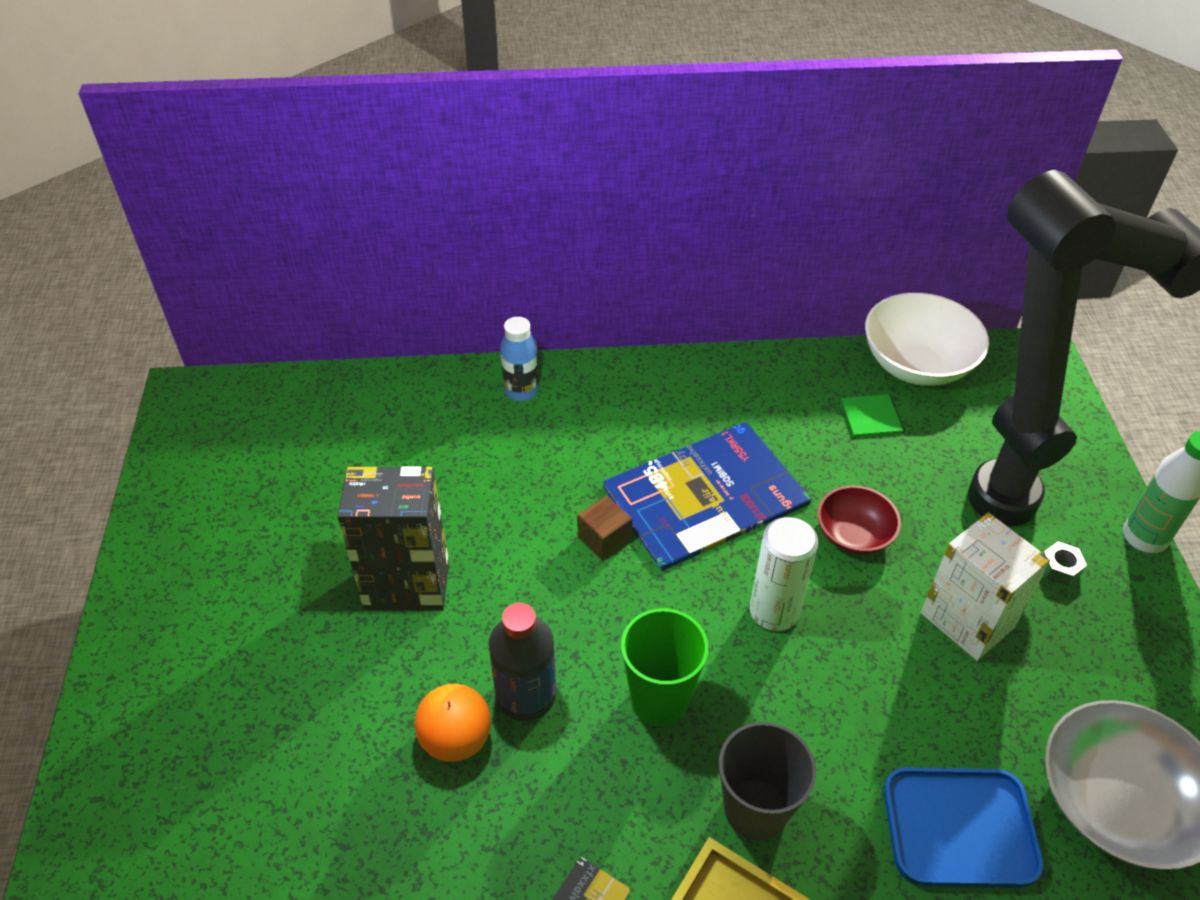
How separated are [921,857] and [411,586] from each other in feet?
1.819

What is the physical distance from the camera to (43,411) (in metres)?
2.223

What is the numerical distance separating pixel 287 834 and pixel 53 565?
119.3 centimetres

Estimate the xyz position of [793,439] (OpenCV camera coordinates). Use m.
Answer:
(0.234, -0.013, 1.338)

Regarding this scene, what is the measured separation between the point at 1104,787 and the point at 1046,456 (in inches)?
13.21

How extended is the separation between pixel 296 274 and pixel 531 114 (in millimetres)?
395

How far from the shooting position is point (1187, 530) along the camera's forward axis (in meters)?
2.043

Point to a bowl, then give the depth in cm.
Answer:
(1128,782), 104.9 cm

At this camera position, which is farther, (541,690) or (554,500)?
(554,500)

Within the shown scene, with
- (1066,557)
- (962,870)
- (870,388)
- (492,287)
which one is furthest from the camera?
(492,287)

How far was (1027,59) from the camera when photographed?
131.6cm

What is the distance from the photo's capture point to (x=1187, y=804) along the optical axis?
40.41 inches

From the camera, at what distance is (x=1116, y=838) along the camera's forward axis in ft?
3.323

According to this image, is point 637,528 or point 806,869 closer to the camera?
point 806,869

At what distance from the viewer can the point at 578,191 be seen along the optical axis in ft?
4.614

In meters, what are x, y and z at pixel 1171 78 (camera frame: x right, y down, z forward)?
(1.589, -1.033, 3.074)

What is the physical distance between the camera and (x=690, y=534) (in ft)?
4.038

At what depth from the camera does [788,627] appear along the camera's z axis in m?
1.156
